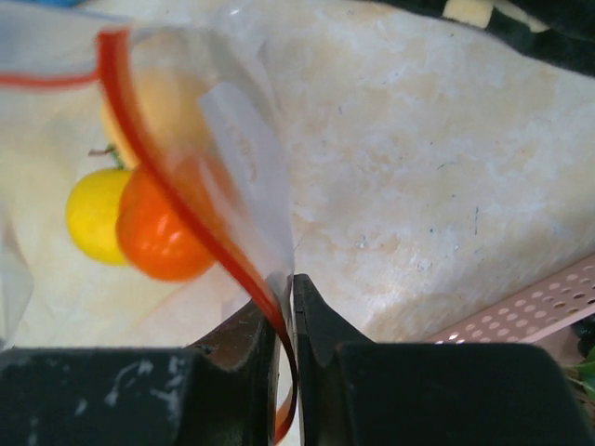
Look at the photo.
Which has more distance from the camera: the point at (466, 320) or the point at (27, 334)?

the point at (27, 334)

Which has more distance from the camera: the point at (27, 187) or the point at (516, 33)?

the point at (27, 187)

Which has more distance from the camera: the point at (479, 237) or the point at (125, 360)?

the point at (479, 237)

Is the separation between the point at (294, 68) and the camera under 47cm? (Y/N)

Y

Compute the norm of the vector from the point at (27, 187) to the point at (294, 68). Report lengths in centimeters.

28.4cm

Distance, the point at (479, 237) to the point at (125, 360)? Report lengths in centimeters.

33.4cm

